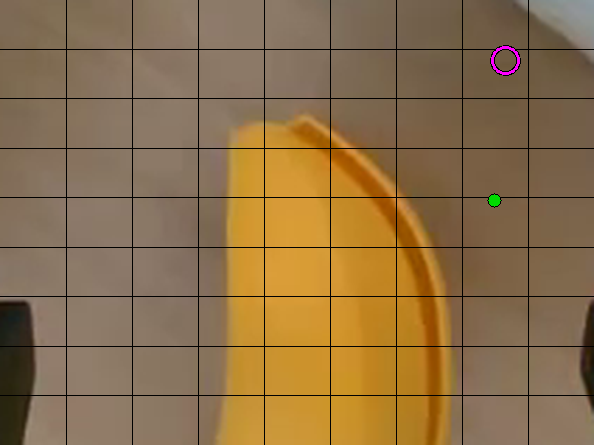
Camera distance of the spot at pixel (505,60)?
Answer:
5.9 inches
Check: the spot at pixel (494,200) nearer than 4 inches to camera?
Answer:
no
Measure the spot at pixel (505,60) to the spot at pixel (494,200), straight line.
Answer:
0.9 inches
